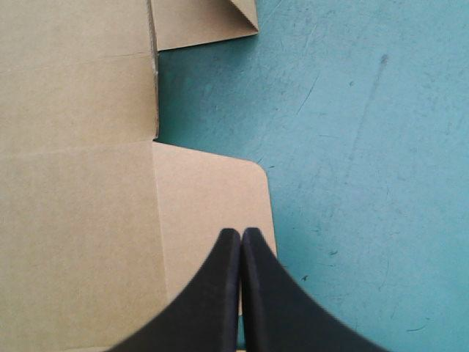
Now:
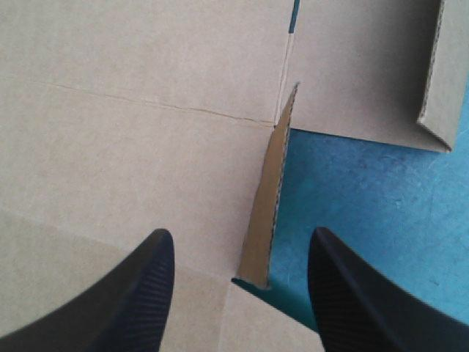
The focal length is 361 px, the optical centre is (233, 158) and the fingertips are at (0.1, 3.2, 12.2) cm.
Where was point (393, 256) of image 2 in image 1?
[248, 103]
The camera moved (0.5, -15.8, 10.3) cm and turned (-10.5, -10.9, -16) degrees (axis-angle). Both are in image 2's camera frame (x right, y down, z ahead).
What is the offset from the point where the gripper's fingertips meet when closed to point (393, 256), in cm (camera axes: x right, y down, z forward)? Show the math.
Same point in image 1: (248, 103)
Lens distortion: small
Without the rotation = (248, 103) rotated by (10.5, 10.9, 16) degrees = (345, 47)
Parallax in y = 47 − 256 = -209 px
Pixels from centre = 47 − 158 = -111 px
Depth = (focal length × move down − pixels from centre × move ahead) / parallax = (361 × (-15.8) − (-111) × 10.3) / (-209) = (-5703.8 − (-1143.3)) / (-209) = -4560.5 / (-209) = 21.8 cm
Right of the camera ≈ 9.5 cm
Down from the camera ≈ 5.8 cm
From the fingertips = (right, down, depth) − fingertips = (9.5, 5.8, 21.8) − (0.1, 3.2, 12.2) = (9.4, 2.6, 9.6) cm
Between the fingers? no
